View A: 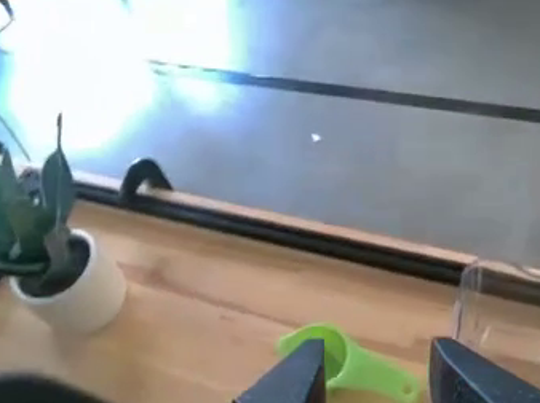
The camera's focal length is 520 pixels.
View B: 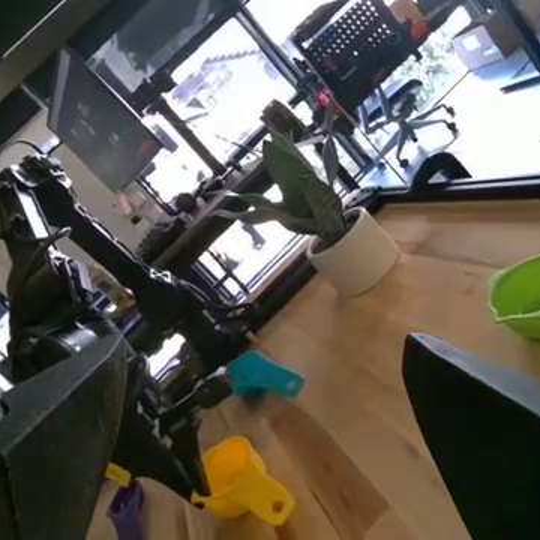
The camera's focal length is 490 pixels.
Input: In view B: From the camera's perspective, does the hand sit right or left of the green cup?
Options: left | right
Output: left
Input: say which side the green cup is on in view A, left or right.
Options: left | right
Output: right
